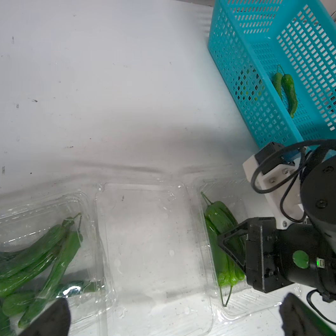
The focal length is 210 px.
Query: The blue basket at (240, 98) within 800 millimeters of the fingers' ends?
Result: Yes
